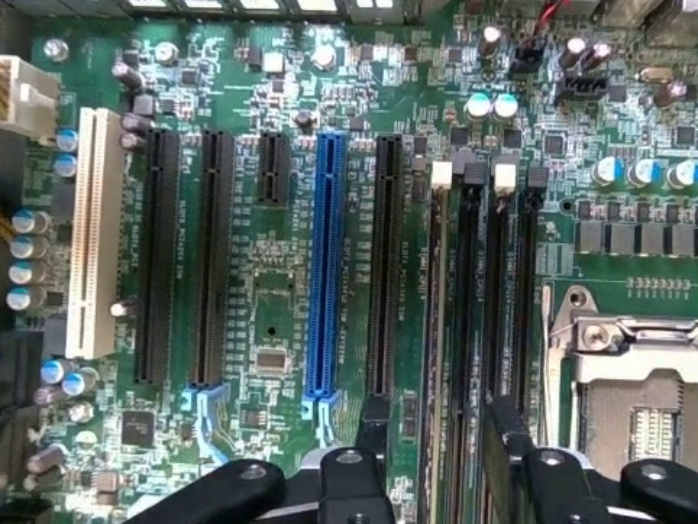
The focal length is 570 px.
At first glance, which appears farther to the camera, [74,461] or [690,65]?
[74,461]

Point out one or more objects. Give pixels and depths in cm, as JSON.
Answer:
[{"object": "CPU socket", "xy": [655, 385], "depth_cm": 18.8}, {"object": "ram", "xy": [439, 332], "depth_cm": 19.8}, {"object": "green motherboard", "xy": [265, 319], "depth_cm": 20.8}]

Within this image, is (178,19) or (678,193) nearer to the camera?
(678,193)

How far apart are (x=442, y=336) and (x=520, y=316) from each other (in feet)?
0.091

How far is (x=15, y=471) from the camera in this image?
20.7cm

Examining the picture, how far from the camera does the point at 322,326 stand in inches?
7.77

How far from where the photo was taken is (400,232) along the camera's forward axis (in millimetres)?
200

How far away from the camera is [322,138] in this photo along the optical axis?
0.197m

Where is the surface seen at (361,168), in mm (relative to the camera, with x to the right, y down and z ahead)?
(5, -33, 204)

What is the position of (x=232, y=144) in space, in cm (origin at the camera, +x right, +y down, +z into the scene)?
(-4.1, -4.2, 20.7)

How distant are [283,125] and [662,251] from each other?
14.0cm

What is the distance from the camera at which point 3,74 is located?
192mm

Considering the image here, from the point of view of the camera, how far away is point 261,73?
0.685 feet

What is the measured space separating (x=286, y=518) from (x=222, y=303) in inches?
4.70

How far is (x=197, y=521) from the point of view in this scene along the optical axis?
0.088m

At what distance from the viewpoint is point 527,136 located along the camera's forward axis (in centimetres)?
19.7

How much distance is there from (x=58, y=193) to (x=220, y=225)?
6.0 centimetres
